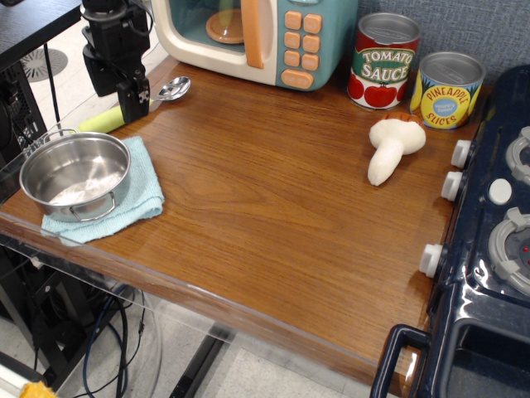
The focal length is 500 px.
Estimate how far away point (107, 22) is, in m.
0.439
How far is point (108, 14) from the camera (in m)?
0.442
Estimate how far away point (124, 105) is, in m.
0.487
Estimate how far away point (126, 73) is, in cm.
46.4
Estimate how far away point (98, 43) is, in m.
0.469
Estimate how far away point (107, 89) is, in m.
0.542
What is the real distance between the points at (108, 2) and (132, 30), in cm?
3.9
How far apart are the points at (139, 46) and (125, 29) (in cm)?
2.6
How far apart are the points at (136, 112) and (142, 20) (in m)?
0.090
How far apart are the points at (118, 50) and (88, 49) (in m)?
0.056
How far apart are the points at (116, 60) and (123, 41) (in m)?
0.019
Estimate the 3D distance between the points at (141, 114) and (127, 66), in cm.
6.0
